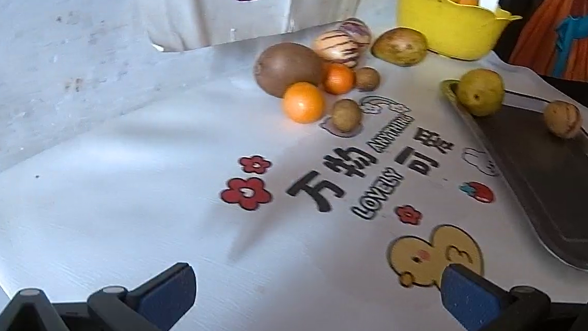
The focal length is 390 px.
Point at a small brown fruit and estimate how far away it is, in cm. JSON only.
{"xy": [347, 114], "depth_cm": 31.2}
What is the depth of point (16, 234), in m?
0.167
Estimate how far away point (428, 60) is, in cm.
53.2
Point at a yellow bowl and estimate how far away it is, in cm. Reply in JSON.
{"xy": [463, 32], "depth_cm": 51.5}
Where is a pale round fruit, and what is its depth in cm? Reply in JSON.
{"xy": [563, 119], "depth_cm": 38.9}
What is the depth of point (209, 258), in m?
0.192
